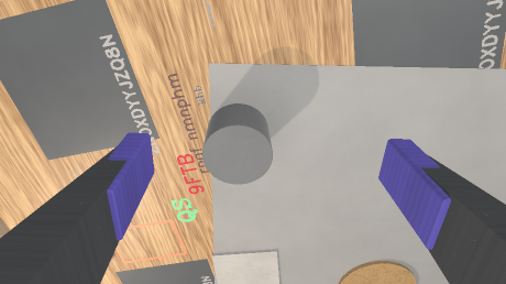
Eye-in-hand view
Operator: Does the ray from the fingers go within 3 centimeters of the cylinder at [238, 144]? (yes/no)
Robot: No.
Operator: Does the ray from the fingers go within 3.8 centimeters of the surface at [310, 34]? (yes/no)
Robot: No.
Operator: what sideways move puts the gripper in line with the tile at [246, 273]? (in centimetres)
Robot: 0.3 left
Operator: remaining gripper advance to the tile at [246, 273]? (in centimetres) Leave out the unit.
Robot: 15.0
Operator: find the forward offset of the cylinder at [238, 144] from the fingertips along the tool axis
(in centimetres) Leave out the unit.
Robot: 10.4
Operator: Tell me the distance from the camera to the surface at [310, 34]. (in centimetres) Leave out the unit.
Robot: 23.5
